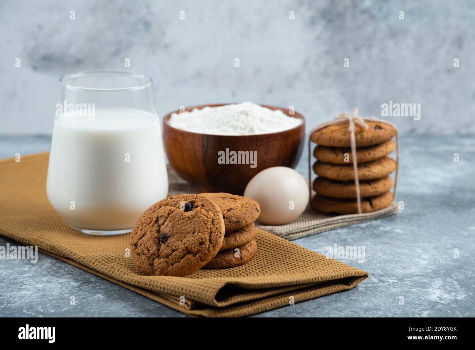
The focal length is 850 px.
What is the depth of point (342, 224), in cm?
73.5
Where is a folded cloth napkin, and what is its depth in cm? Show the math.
Pixel: (302, 221)
Edge pixels: (169, 193), (393, 214)
Span in pixels = √((393 - 169)² + (214 - 193)²) = 225 px
Real span ≈ 19.5 cm
Distance = focal length · real span / span in pixels = 850 · 19.5 / 225 = 73.7 cm
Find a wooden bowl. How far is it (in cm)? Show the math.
Pixel: (227, 175)
Edge pixels: (168, 158), (302, 148)
Span in pixels = √((302 - 168)² + (158 - 148)²) = 134 px
Real span ≈ 12.2 cm
Distance = focal length · real span / span in pixels = 850 · 12.2 / 134 = 77.4 cm
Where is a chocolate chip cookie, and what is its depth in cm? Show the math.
Pixel: (177, 235)
Edge pixels: (132, 259), (220, 212)
Span in pixels = √((220 - 132)² + (259 - 212)²) = 100 px
Real span ≈ 7.2 cm
Distance = focal length · real span / span in pixels = 850 · 7.2 / 100 = 61.2 cm
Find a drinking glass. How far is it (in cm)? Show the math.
Pixel: (106, 153)
Edge pixels: (101, 234), (109, 72)
Span in pixels = √((109 - 101)² + (234 - 72)²) = 162 px
Real span ≈ 12.8 cm
Distance = focal length · real span / span in pixels = 850 · 12.8 / 162 = 67.2 cm
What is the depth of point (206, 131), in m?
0.77
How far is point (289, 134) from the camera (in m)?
0.78
